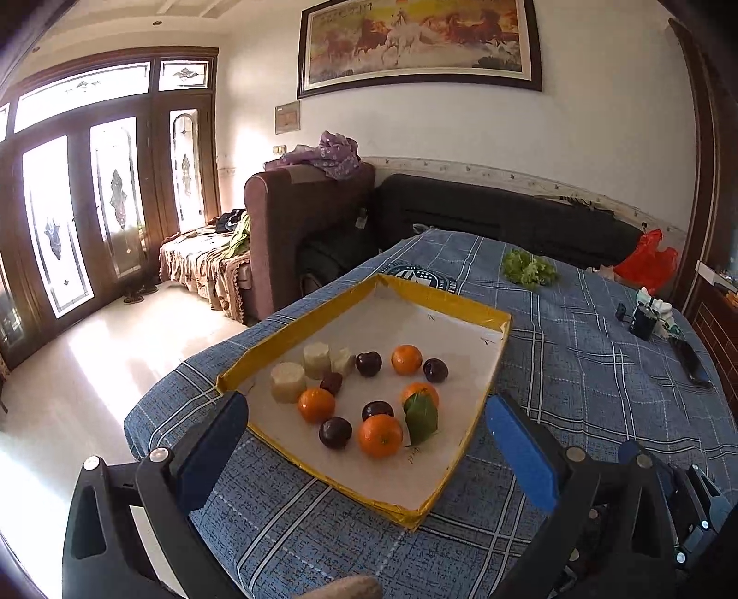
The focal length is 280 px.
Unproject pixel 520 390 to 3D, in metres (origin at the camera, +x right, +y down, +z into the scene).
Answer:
(0.185, 0.097, 0.298)

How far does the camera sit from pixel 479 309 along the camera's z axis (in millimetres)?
393

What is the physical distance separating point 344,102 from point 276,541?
2.395m

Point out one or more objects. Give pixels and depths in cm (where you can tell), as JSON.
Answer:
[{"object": "glossy tiled floor", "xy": [106, 349]}, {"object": "brown armchair", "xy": [295, 230], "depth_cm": 143.7}, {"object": "patterned throw", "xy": [202, 267], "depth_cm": 174.1}]

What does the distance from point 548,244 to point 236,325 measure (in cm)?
194.5

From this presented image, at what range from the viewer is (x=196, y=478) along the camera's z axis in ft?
0.199

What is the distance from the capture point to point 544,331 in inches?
15.83

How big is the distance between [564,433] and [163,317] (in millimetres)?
2335

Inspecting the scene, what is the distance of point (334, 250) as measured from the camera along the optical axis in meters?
1.426

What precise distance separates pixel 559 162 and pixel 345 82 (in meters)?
1.629

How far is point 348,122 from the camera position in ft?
6.028

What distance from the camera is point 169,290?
2.123 metres

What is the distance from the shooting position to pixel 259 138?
2.287 m

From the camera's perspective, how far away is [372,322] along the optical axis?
409mm

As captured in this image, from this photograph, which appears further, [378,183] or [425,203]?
[378,183]

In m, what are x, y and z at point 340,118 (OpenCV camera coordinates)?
(-0.210, -1.499, 1.840)

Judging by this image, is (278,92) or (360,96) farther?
(278,92)

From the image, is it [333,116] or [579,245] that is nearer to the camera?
[579,245]
